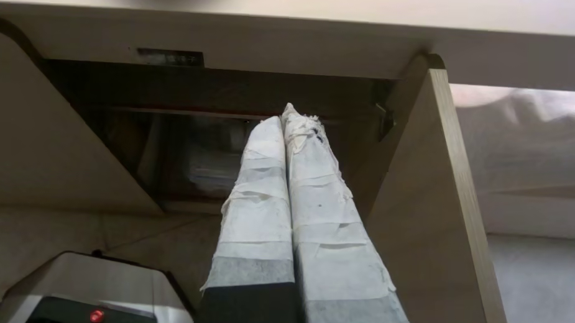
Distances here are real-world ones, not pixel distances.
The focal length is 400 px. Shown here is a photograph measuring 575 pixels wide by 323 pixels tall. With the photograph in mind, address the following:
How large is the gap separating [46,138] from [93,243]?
0.668 m

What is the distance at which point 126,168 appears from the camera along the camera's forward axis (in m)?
0.737

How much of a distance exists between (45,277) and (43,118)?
521mm

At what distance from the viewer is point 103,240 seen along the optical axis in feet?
3.814

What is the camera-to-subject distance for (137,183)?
82.6cm

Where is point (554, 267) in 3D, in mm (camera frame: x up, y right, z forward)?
(-308, 775, 1242)

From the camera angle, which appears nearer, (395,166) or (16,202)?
(395,166)

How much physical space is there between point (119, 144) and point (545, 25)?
63.1 centimetres

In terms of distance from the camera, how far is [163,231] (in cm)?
118.4

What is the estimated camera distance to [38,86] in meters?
0.434

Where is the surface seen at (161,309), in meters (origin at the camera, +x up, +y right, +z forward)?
(-0.322, -0.273, 0.857)

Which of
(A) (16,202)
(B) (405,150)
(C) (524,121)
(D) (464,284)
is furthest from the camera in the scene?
(A) (16,202)

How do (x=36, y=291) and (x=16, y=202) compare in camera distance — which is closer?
(x=36, y=291)

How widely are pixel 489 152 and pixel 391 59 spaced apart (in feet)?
1.569

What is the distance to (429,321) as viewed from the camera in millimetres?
399

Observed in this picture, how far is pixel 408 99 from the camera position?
414 mm

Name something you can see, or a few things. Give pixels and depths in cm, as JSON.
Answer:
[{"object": "open cabinet", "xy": [429, 203], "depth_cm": 38.9}]

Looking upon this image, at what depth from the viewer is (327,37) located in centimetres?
35.9
